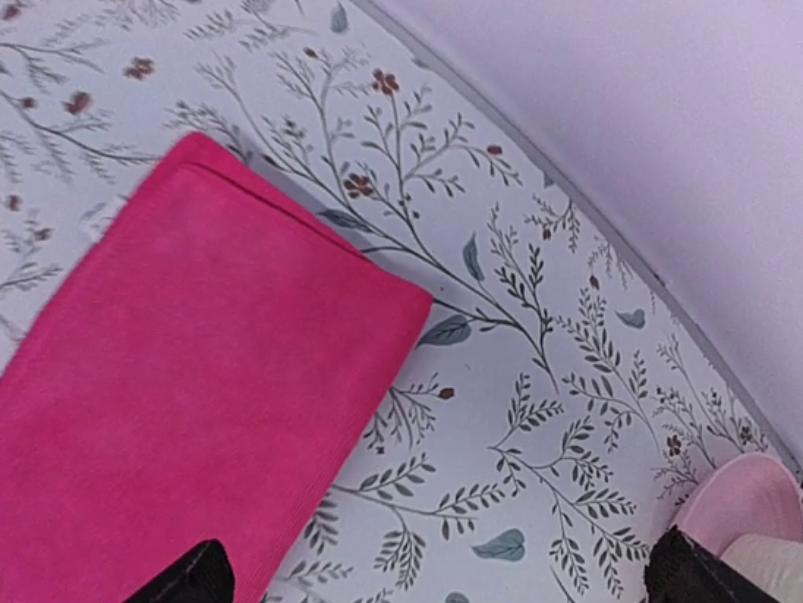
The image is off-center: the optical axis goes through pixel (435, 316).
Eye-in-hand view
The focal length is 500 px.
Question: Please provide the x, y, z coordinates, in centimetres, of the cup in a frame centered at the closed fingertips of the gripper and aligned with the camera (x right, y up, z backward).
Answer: (22.6, -11.4, -13.6)

